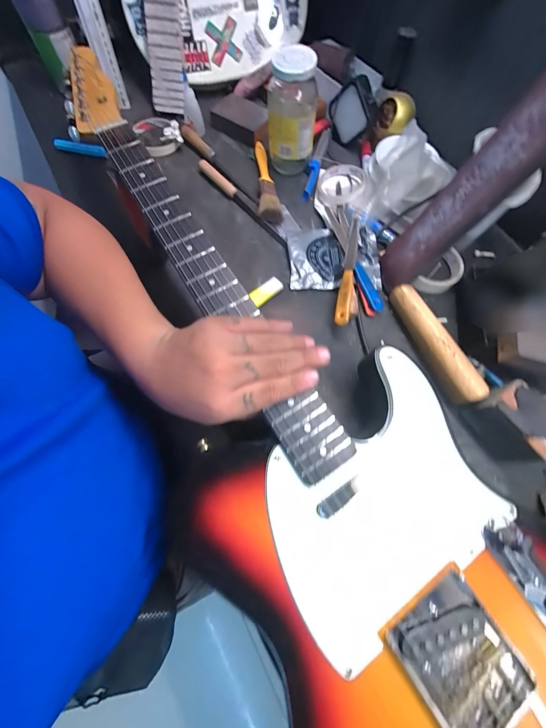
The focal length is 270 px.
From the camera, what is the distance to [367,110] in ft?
1.531

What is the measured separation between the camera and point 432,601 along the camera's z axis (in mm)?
216

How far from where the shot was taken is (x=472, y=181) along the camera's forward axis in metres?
0.274

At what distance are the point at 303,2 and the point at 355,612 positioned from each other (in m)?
0.993

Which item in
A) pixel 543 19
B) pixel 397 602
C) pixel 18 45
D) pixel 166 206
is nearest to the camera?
pixel 397 602

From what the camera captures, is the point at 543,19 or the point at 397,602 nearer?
the point at 397,602

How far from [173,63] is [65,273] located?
0.459 meters

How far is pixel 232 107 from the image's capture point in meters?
0.509

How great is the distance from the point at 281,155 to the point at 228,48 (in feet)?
0.889

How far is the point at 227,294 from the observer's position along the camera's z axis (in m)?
0.275

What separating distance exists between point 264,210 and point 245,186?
0.244 ft

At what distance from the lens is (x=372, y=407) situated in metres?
0.301

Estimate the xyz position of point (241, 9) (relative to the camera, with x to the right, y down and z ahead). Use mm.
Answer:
(-58, -653, 496)

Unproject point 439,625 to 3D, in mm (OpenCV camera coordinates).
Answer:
(128, 201, 208)

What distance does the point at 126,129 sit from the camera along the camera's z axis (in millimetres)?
333

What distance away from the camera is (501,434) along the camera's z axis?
292 mm

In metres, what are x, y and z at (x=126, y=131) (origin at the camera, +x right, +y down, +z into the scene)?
(-0.180, -0.287, 0.332)

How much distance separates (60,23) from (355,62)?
20.45 inches

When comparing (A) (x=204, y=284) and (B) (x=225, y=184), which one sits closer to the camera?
(A) (x=204, y=284)

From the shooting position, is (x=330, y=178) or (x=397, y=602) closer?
(x=397, y=602)

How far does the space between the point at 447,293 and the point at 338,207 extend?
0.696 feet

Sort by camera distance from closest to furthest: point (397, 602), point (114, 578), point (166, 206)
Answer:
1. point (397, 602)
2. point (114, 578)
3. point (166, 206)

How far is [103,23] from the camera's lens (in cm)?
45.3
